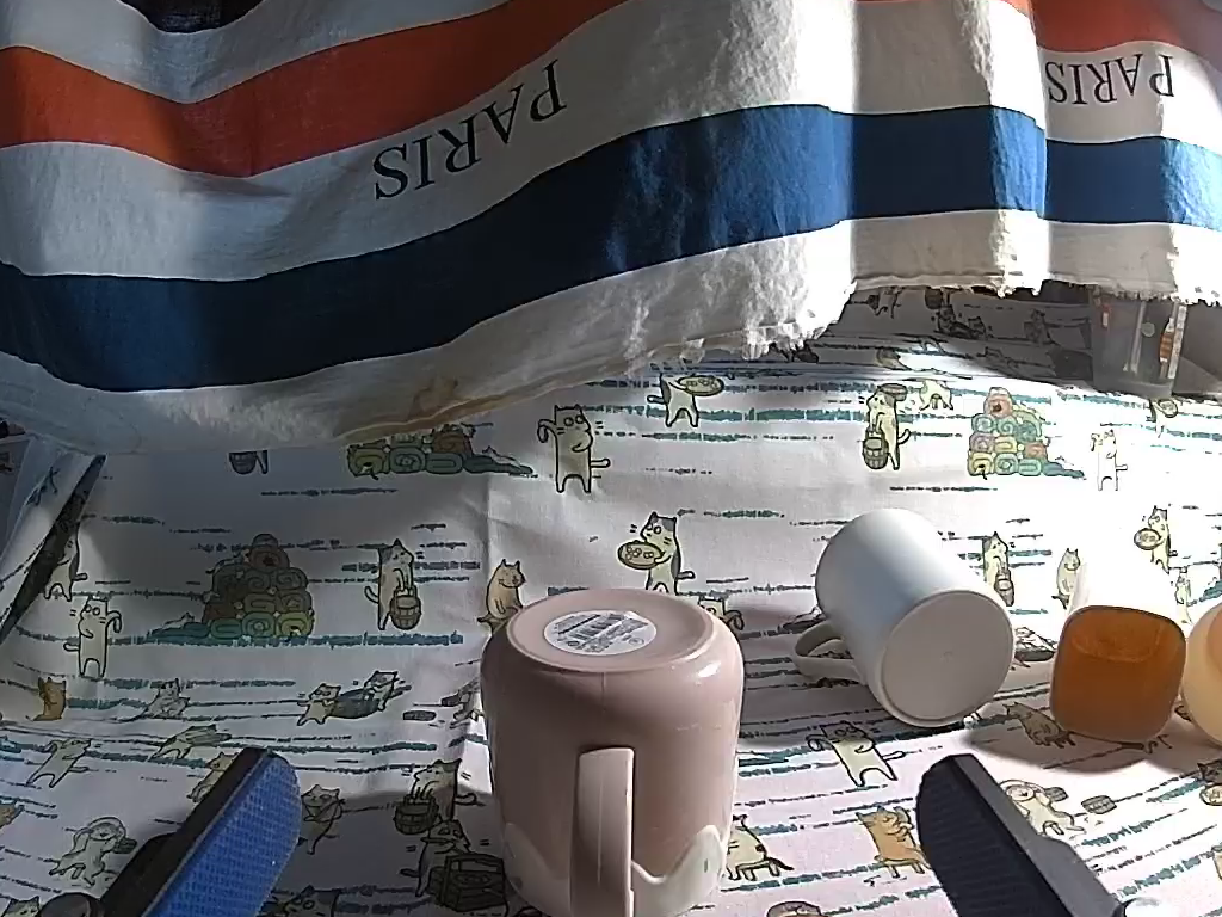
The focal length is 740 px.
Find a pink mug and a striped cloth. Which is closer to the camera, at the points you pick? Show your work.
Pink mug: pixel (613, 762), depth ≈ 18.9 cm
Striped cloth: pixel (488, 105), depth ≈ 34.2 cm
Depths: 18.9 < 34.2
Closer: pink mug
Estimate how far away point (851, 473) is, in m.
0.444
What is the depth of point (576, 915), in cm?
17.5
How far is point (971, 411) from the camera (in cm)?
44.2
